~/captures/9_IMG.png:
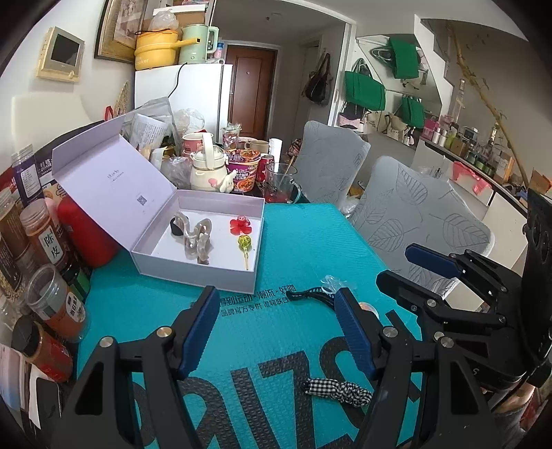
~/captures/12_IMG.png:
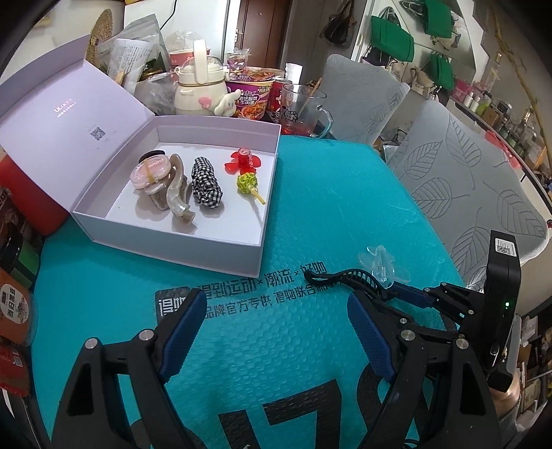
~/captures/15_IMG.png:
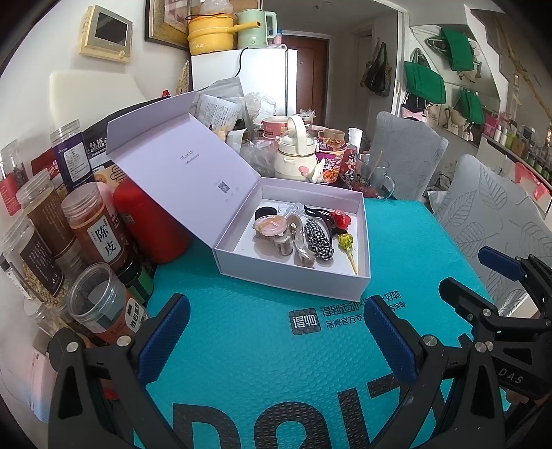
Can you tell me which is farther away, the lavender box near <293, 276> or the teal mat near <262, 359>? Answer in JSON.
{"estimate": "lavender box"}
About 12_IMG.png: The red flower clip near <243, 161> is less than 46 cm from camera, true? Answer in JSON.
{"estimate": true}
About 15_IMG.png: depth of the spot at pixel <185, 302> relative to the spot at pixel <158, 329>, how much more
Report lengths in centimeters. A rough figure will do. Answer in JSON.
{"estimate_cm": 3}
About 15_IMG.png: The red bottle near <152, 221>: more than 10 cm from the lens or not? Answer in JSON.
{"estimate": true}
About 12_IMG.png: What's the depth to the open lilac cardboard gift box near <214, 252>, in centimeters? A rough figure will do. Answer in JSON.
{"estimate_cm": 18}
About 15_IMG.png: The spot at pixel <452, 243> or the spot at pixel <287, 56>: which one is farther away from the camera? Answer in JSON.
{"estimate": "spot at pixel <287, 56>"}
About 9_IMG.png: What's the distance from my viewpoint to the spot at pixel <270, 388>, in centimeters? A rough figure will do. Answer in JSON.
{"estimate_cm": 22}
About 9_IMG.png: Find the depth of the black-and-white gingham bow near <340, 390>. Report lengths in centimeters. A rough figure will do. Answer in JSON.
{"estimate_cm": 20}
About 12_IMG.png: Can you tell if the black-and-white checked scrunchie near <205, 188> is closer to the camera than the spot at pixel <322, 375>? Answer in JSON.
{"estimate": false}
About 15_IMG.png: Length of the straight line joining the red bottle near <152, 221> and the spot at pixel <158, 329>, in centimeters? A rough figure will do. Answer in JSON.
{"estimate_cm": 26}
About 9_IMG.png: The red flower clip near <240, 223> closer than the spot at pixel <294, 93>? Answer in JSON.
{"estimate": true}
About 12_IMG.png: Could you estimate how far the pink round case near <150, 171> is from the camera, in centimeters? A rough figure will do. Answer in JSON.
{"estimate_cm": 21}
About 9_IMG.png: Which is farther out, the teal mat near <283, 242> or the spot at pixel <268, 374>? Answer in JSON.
{"estimate": "teal mat near <283, 242>"}
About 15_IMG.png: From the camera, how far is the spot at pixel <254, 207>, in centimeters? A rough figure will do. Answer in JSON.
{"estimate_cm": 43}
